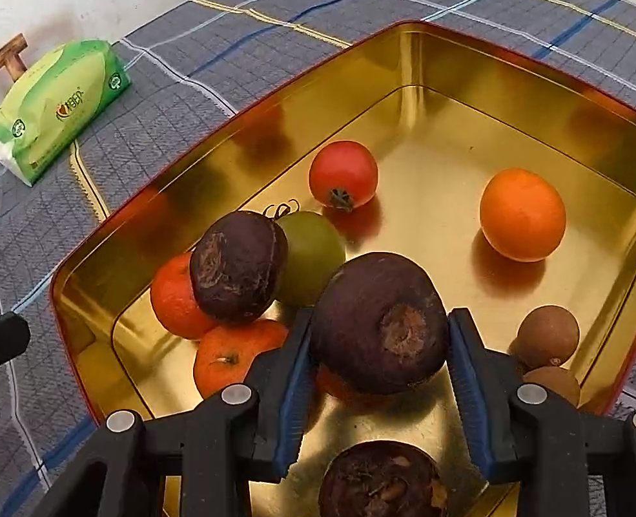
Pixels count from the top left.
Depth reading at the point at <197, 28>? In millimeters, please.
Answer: 362 millimeters
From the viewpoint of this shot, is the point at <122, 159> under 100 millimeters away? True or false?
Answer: false
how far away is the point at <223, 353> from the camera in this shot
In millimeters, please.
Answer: 127 millimeters
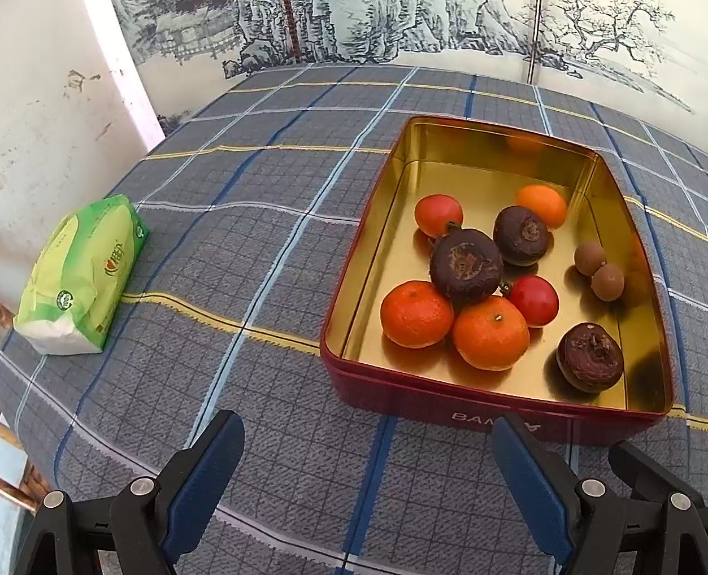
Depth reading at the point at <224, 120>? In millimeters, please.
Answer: 447 millimeters
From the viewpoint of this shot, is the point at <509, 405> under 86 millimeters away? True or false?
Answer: false
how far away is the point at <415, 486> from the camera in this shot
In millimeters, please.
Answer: 147 millimeters
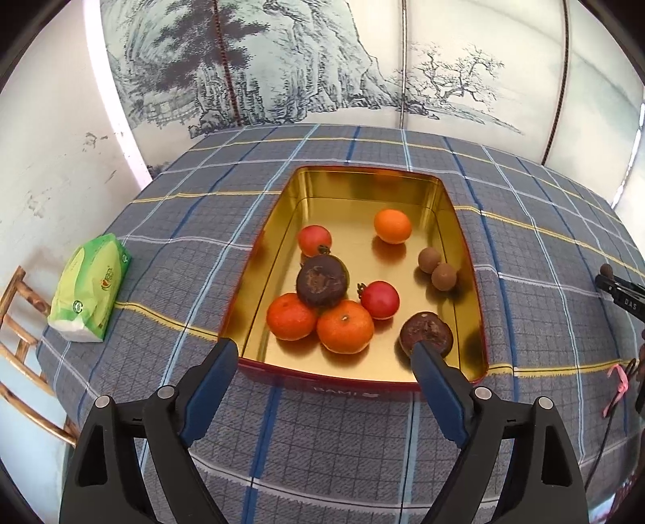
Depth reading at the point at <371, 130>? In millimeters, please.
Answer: 495 millimeters
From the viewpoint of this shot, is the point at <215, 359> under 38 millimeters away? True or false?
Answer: false
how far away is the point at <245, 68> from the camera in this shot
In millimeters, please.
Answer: 496 millimeters
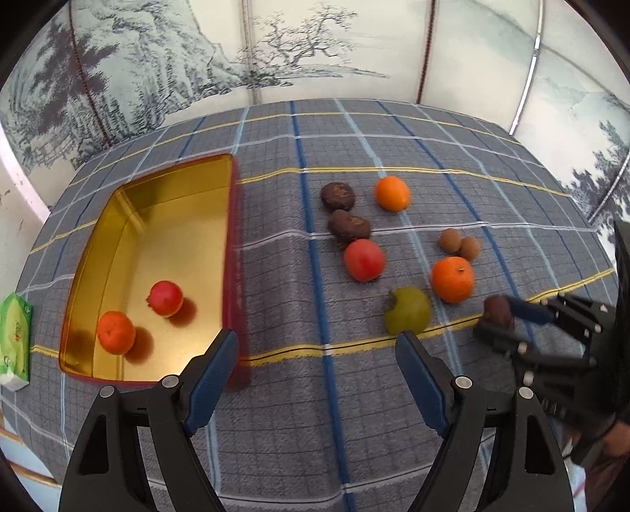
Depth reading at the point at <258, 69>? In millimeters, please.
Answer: 476 millimeters
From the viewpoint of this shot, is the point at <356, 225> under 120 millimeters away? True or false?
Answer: false
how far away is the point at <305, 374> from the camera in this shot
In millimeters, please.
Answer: 150 millimeters
